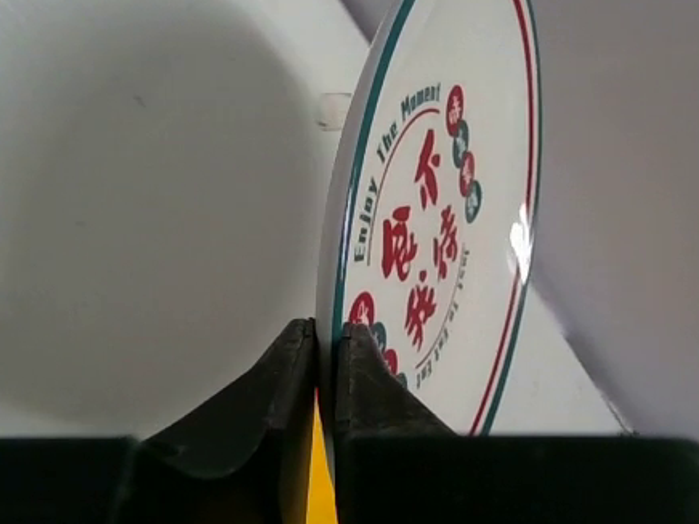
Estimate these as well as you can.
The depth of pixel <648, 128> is 36 cm.
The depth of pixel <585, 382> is 72 cm.
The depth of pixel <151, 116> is 26 cm.
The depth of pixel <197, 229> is 29 cm.
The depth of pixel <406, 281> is 21 cm.
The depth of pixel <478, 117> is 24 cm.
